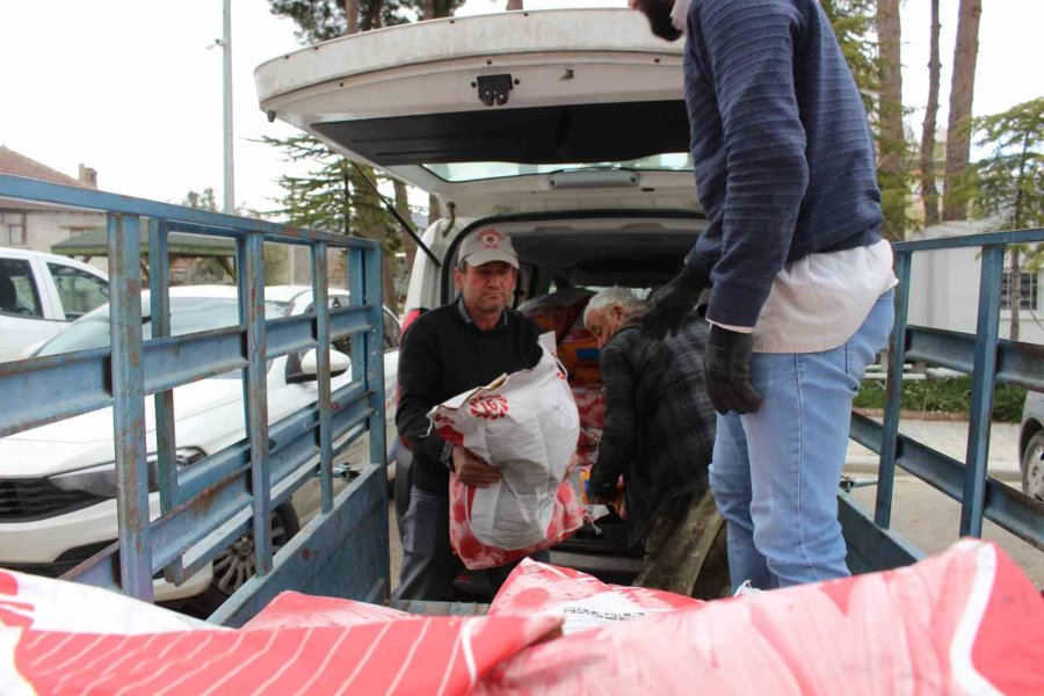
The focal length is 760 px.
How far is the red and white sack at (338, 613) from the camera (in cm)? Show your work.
Endpoints: (245, 623), (414, 615)
True span ≈ 35.0 cm
Span in pixels = sqrt((414 - 245)^2 + (623 - 615)^2) = 169 px
Depth = focal length * true span / span in pixels = 760 * 35.0 / 169 = 157.4 cm
